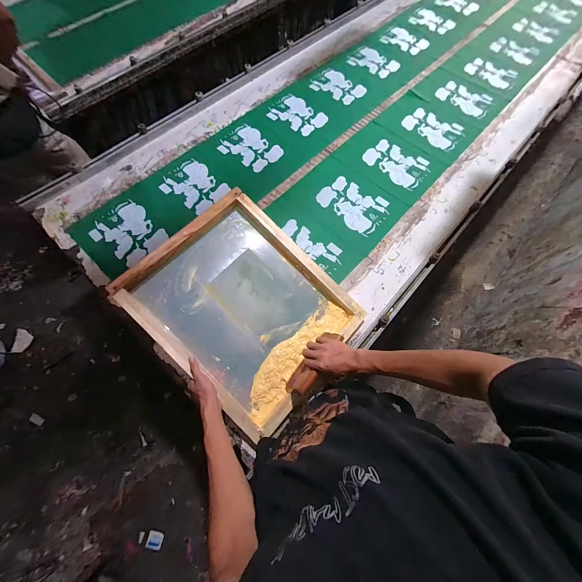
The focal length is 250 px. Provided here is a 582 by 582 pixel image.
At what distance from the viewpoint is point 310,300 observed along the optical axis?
2.502 feet

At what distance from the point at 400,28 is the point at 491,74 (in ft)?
1.927

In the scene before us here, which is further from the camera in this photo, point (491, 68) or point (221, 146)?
point (491, 68)

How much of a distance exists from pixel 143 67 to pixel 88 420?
1.927 m

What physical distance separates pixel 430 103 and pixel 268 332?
1.343m

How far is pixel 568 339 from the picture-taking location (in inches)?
31.81

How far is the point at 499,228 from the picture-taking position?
1.826 meters

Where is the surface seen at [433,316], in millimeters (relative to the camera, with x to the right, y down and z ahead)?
(900, 158, 1565)

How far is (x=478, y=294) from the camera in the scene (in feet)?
5.260

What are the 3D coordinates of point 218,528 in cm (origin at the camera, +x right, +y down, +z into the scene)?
(-11.2, 36.6, 38.2)

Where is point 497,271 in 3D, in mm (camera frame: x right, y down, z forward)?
(1380, -128, 1658)

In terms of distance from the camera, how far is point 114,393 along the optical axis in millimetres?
1448

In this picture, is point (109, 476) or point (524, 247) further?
point (524, 247)

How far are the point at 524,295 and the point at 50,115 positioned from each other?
2418 mm

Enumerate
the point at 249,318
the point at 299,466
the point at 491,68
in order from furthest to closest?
1. the point at 491,68
2. the point at 249,318
3. the point at 299,466

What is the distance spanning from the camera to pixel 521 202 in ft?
6.110

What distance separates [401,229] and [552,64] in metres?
1.492

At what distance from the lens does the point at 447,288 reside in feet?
5.276

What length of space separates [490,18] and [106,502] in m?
3.408

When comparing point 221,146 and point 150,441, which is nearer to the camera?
point 221,146

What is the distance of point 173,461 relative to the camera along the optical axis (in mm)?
1248

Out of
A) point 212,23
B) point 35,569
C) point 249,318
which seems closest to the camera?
point 249,318

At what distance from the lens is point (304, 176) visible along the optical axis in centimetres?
99.6
